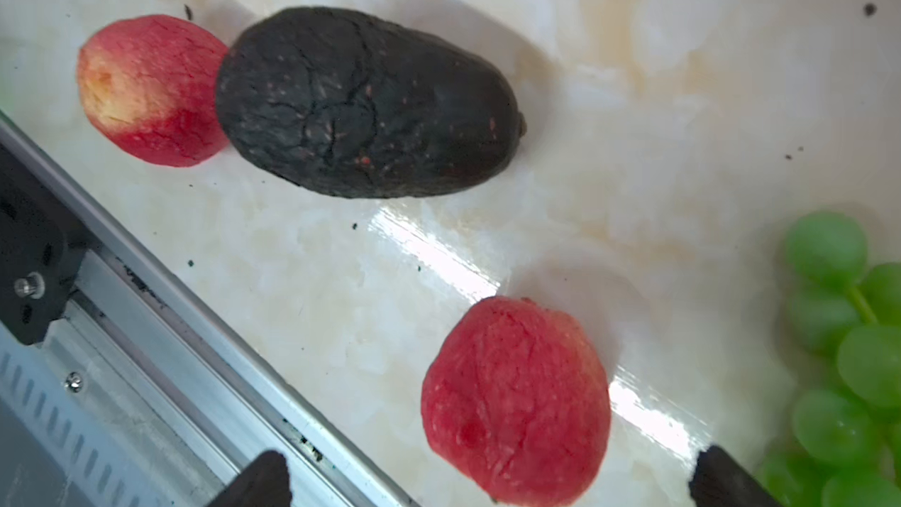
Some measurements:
Q: Camera's-eye view: which sideways move, left or right, would carry the gripper clear of the red apple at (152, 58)?
1: left 2: right
A: 2
Q: If a vertical line swept across the image from left to right, which would it hit last: the avocado or the red apple?
1: the red apple 2: the avocado
A: 2
